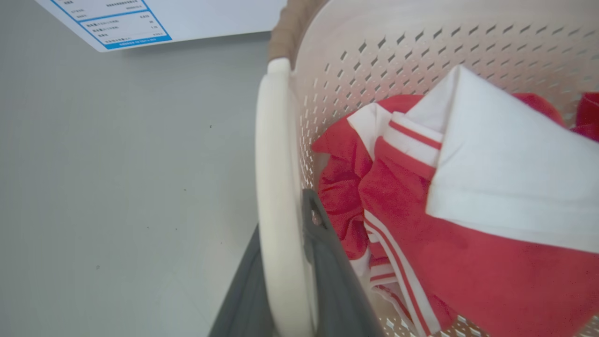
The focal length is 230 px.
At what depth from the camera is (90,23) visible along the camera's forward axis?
172mm

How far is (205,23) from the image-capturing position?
192mm

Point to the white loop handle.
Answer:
(273, 164)

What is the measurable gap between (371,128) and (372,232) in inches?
2.96

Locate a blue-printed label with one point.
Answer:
(117, 23)

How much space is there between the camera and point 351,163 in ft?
0.58

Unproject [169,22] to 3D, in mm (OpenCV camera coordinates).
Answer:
(-106, -115, 185)

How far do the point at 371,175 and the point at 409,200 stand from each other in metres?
0.03

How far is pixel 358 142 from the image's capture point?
170mm

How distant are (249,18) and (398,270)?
0.742ft

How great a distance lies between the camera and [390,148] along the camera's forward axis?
142 millimetres

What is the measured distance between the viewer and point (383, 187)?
0.15 m

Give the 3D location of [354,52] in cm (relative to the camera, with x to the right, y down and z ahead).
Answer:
(3.6, -6.7, 14.1)

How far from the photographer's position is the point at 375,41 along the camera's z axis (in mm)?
138

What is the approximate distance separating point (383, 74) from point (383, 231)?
4.35 inches

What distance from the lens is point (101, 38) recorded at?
0.19 meters
